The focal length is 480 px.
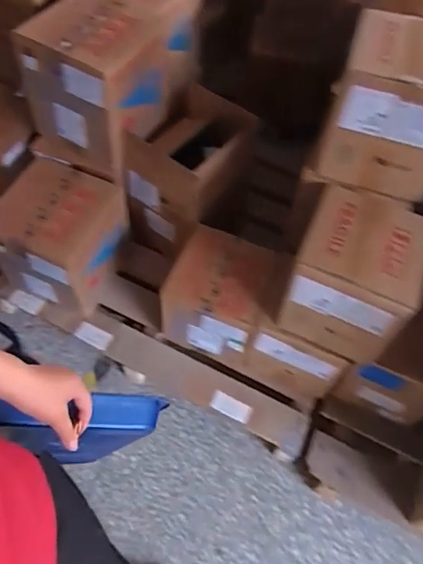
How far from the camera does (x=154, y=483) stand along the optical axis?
46.60 inches

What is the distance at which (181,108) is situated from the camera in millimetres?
1199

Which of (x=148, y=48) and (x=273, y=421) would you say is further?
(x=273, y=421)

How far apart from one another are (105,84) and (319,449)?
0.908 metres

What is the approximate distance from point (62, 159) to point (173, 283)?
0.403 meters

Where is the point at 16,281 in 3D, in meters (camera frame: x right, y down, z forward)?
(-0.494, -0.005, 1.219)

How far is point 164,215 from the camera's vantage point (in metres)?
1.184

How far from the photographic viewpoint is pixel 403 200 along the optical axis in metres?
0.882

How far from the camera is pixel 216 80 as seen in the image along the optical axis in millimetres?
1736

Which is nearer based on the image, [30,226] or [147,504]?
[30,226]

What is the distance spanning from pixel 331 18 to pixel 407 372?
3.143ft

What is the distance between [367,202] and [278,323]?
0.301 m

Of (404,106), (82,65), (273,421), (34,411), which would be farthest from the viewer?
(273,421)

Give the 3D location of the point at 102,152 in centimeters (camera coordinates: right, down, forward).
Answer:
(-25.0, -29.9, 106.7)

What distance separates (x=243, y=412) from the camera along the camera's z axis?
1.156 meters

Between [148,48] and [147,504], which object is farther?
[147,504]

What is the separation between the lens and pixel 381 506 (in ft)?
3.632

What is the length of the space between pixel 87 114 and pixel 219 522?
94.5cm

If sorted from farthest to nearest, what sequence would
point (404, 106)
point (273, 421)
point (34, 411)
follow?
1. point (273, 421)
2. point (404, 106)
3. point (34, 411)

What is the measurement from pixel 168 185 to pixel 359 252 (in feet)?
1.474

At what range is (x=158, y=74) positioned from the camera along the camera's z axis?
1081mm

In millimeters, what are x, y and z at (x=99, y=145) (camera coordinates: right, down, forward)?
(-256, -311, 1059)

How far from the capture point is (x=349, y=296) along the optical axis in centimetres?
81.5
